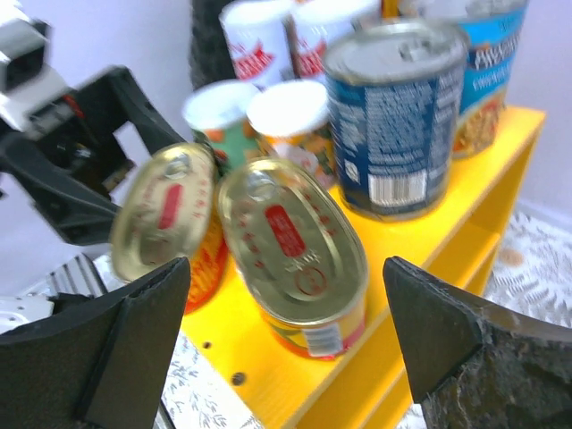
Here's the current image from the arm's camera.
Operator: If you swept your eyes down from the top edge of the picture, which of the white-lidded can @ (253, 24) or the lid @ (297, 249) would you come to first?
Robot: the white-lidded can
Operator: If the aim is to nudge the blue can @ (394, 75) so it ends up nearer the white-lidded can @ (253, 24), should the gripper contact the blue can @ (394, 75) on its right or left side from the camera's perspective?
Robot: right
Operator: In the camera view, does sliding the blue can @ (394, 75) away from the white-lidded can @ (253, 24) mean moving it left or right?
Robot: right
